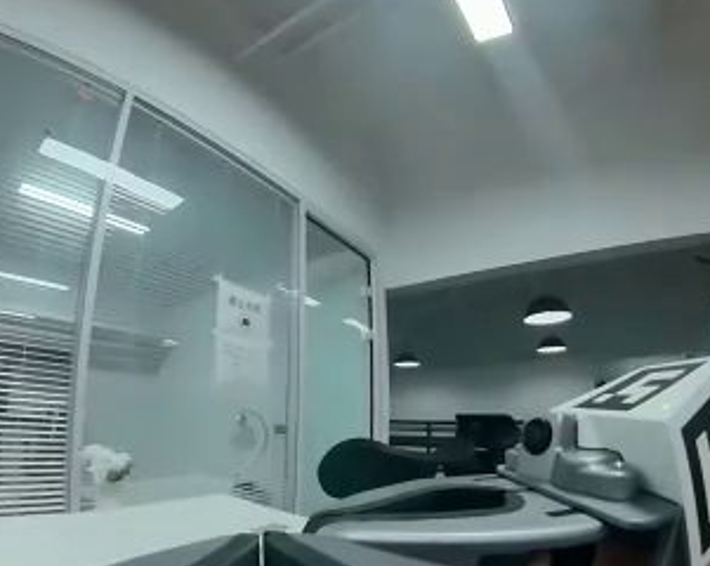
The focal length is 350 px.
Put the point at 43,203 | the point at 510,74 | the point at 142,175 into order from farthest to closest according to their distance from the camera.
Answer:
the point at 510,74 → the point at 142,175 → the point at 43,203

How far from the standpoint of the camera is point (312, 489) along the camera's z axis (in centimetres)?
163.5

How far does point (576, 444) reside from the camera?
0.157 m

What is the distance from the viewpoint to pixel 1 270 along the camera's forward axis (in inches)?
26.61

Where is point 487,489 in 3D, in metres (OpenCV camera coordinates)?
(0.070, 0.097, 0.160)

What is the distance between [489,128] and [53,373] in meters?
3.065

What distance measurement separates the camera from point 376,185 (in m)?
3.057

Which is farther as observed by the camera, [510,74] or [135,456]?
[510,74]

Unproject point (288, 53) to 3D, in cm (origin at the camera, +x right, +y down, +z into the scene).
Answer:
(-32.8, -142.0, 204.9)

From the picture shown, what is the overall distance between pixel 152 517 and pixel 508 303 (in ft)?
15.862

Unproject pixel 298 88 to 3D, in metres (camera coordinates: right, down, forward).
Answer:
(-0.322, -1.322, 2.323)

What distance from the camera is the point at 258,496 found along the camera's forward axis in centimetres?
130.3

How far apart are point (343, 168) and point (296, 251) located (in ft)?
3.273

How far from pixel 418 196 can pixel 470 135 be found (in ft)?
2.032

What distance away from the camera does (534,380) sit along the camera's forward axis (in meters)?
4.606

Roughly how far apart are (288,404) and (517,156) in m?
2.441

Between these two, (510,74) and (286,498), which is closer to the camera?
(286,498)

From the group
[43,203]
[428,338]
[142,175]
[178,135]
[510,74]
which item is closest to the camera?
[43,203]

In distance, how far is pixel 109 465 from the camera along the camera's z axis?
58.3cm

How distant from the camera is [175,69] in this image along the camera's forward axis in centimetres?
142.9

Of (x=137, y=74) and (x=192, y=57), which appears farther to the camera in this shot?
(x=192, y=57)

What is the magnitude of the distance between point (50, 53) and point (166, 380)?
128.8 cm

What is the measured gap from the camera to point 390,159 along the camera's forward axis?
303.8cm
